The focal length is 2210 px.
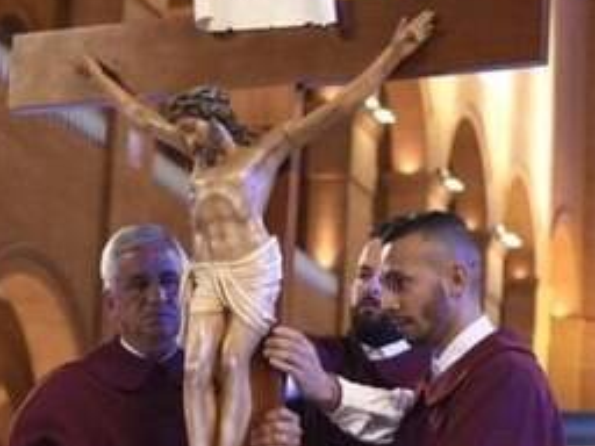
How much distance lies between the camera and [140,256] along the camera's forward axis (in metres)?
4.75

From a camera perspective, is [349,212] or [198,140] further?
[349,212]

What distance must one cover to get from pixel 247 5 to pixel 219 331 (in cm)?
81

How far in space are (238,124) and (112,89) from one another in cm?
44

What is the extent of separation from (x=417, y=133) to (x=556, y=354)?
27.3 feet

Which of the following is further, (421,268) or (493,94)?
(493,94)

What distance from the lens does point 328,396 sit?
4.45 meters

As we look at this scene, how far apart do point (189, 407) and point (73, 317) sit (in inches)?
539

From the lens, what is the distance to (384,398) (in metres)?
4.58

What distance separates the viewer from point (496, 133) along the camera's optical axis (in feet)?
97.0

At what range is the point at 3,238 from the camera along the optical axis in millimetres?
16737

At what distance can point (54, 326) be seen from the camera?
58.8 ft

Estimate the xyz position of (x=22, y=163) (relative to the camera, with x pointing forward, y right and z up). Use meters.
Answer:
(17.05, -2.13, 0.46)

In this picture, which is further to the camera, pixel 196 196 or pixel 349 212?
pixel 349 212

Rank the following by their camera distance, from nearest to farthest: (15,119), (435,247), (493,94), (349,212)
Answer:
(435,247) → (15,119) → (349,212) → (493,94)

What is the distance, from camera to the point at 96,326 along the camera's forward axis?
18.4 meters

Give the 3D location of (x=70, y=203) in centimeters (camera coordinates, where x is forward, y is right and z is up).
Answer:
(1797, -185, 16)

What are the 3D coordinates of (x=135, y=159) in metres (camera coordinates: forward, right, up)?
(19.05, -1.39, 0.55)

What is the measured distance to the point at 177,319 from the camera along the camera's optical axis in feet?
15.9

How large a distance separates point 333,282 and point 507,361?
19.3 metres

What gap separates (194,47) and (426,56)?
0.56 metres

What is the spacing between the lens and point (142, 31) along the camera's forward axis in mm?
5051

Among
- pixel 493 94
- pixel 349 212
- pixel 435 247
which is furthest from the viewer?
pixel 493 94
